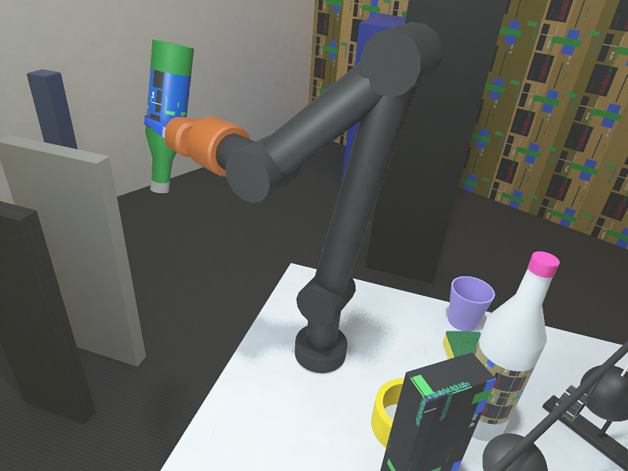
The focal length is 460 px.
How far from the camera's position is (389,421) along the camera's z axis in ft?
2.074

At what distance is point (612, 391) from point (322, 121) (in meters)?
0.412

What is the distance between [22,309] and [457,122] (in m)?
1.717

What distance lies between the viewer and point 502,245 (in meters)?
2.745

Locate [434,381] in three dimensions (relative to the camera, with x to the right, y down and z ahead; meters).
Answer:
(0.133, 0.161, 0.506)

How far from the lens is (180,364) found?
1.824 meters

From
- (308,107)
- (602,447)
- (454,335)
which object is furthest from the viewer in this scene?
(454,335)

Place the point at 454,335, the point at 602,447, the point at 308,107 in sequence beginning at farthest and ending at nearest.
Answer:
the point at 454,335
the point at 602,447
the point at 308,107

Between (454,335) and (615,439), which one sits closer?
(615,439)

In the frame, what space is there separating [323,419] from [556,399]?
1.222 feet

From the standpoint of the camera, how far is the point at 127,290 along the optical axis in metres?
1.619

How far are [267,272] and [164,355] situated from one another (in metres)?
0.692

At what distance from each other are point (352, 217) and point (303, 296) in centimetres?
16.3

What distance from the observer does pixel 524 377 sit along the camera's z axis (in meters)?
0.602

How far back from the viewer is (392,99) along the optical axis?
1.646 ft

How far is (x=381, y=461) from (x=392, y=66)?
0.512m

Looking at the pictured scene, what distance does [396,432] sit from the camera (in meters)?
0.559

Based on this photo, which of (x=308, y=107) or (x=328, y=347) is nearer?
(x=308, y=107)

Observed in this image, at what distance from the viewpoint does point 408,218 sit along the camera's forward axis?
2233mm

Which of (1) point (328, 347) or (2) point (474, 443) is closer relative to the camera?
(2) point (474, 443)

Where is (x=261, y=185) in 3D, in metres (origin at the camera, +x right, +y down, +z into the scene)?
(-0.062, -0.060, 0.549)

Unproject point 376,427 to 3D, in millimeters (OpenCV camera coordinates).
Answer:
(89, 275, 657)

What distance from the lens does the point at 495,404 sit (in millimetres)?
628
